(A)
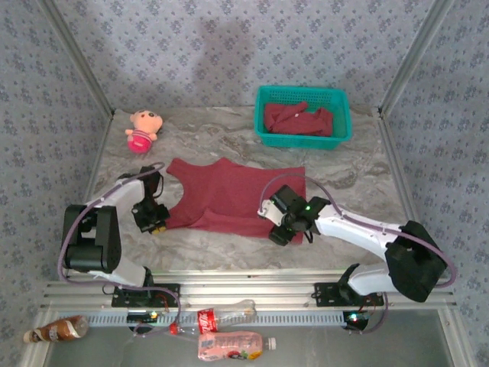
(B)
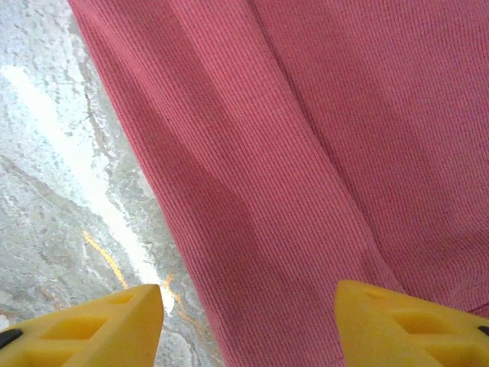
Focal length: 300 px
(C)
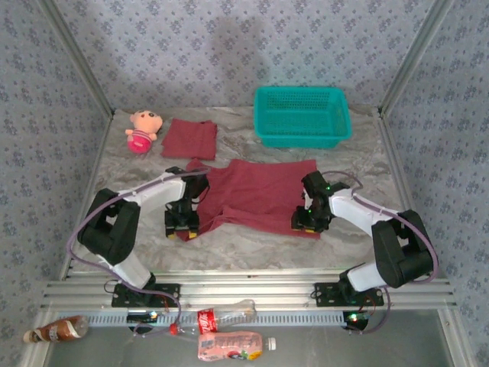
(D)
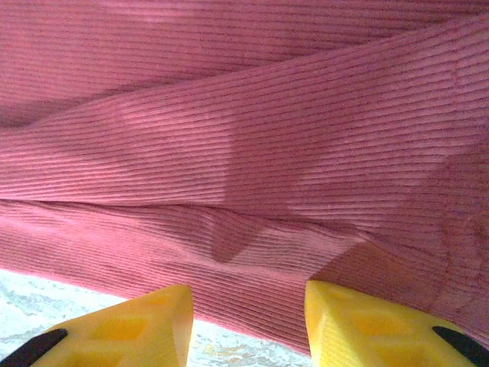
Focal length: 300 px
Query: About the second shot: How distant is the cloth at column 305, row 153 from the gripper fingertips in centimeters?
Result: 6.2
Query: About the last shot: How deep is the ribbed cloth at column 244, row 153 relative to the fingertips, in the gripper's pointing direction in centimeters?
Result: 1.3
